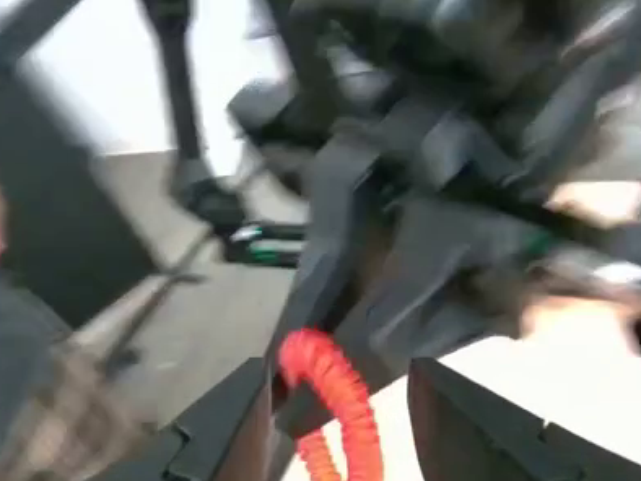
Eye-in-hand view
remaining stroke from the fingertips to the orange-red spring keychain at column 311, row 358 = 0.036 m
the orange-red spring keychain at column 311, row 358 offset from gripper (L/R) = 0.007 m left
